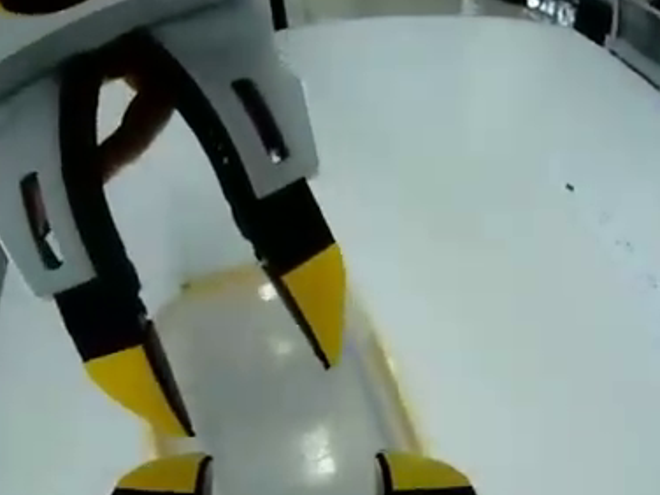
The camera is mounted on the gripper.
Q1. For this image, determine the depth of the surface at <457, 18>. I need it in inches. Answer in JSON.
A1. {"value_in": 25.2}

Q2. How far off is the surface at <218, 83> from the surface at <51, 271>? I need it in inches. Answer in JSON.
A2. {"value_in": 2.7}

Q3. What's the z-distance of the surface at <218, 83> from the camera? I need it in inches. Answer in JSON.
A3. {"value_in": 3.5}

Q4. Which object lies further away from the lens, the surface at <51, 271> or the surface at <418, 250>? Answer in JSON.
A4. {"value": "surface at <418, 250>"}

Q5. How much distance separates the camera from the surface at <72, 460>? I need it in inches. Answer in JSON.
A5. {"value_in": 7.1}

